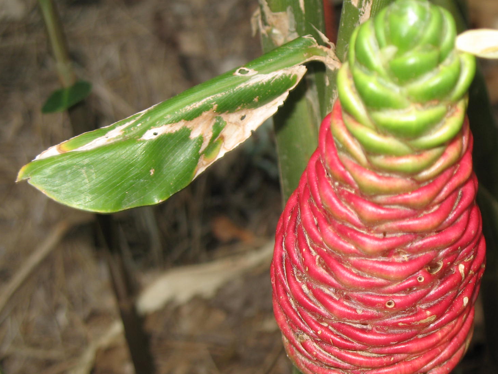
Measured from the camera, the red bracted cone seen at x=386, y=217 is 25.2 cm away.
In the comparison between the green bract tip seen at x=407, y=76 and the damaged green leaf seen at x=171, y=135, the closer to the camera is the green bract tip.
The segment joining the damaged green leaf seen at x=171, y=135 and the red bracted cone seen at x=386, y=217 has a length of 8.3 cm.
